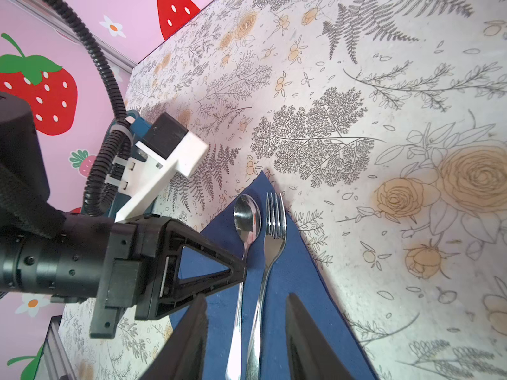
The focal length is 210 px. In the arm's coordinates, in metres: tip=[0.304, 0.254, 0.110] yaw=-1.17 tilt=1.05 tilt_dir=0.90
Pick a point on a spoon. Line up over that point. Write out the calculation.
Spoon: pixel (248, 219)
Where the gripper would land: (322, 295)
Offset right in the picture: about -0.063 m
Offset up in the picture: about 0.062 m
Picture right, in the arm's axes = (cos(yaw), sin(yaw)) = (cos(-1.17), sin(-1.17)) = (0.390, -0.921)
Picture up, in the arm's axes = (-sin(yaw), cos(yaw)) = (0.921, 0.390)
Move = offset right * picture right + offset up * picture up = -0.063 * (0.390, -0.921) + 0.062 * (0.921, 0.390) = (0.033, 0.082) m
New position = tip + move = (0.304, 0.254) + (0.033, 0.082) = (0.337, 0.336) m
Distance to move = sqrt(0.033^2 + 0.082^2) = 0.088 m
Lined up before moving (within 0.02 m)? 0.088 >= 0.02, so no
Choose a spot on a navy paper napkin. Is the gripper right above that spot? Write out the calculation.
Navy paper napkin: pixel (294, 275)
Where the gripper would land: (322, 295)
Offset right in the picture: about -0.021 m
Offset up in the picture: about 0.013 m
Picture right, in the arm's axes = (cos(yaw), sin(yaw)) = (cos(-1.17), sin(-1.17)) = (0.390, -0.921)
Picture up, in the arm's axes = (-sin(yaw), cos(yaw)) = (0.921, 0.390)
Move = offset right * picture right + offset up * picture up = -0.021 * (0.390, -0.921) + 0.013 * (0.921, 0.390) = (0.004, 0.024) m
New position = tip + move = (0.304, 0.254) + (0.004, 0.024) = (0.308, 0.278) m
Distance to move = sqrt(0.004^2 + 0.024^2) = 0.024 m
Lined up (within 0.02 m)? 0.024 >= 0.02, so no
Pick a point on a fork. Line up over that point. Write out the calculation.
Fork: pixel (275, 211)
Where the gripper would land: (322, 295)
Offset right in the picture: about -0.033 m
Offset up in the picture: about 0.066 m
Picture right, in the arm's axes = (cos(yaw), sin(yaw)) = (cos(-1.17), sin(-1.17)) = (0.390, -0.921)
Picture up, in the arm's axes = (-sin(yaw), cos(yaw)) = (0.921, 0.390)
Move = offset right * picture right + offset up * picture up = -0.033 * (0.390, -0.921) + 0.066 * (0.921, 0.390) = (0.048, 0.056) m
New position = tip + move = (0.304, 0.254) + (0.048, 0.056) = (0.352, 0.310) m
Distance to move = sqrt(0.048^2 + 0.056^2) = 0.074 m
Lined up before moving (within 0.02 m)? 0.074 >= 0.02, so no
